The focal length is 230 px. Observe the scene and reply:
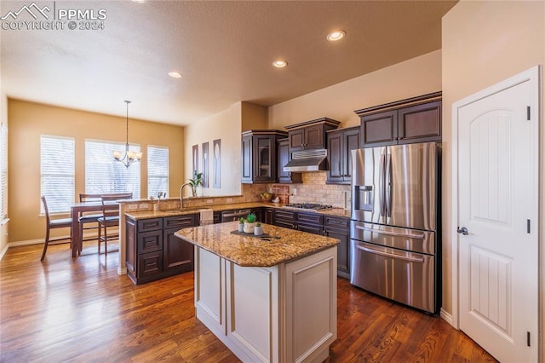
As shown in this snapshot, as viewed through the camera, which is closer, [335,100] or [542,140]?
[542,140]

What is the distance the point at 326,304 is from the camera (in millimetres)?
1826

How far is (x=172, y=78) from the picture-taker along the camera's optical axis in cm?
386

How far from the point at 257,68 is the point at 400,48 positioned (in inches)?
76.6

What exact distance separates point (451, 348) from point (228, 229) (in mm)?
2194

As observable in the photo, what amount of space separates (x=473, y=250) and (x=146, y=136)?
290 inches

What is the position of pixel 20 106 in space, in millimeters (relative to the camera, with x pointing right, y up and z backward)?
(-5284, 1565, -4887)

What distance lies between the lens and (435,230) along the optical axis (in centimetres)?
240

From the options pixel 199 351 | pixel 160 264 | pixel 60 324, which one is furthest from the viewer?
pixel 160 264

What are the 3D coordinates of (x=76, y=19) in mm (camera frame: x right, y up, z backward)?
(-2028, 1676, -2404)

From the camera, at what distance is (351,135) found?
356 centimetres

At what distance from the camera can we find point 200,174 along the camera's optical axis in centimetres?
660

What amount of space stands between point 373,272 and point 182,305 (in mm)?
2296

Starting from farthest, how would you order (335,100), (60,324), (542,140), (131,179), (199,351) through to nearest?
(131,179) → (335,100) → (60,324) → (199,351) → (542,140)

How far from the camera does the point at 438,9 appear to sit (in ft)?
7.52

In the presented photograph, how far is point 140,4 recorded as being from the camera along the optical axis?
218 centimetres

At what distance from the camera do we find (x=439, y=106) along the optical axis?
2.45m

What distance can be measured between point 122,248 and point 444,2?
4.96m

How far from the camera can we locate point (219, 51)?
3023 mm

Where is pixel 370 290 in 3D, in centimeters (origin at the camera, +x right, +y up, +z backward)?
(122, -136, -289)

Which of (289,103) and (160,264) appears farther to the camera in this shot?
(289,103)

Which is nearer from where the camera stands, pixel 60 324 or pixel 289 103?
pixel 60 324

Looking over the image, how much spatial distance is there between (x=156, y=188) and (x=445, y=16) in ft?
23.7
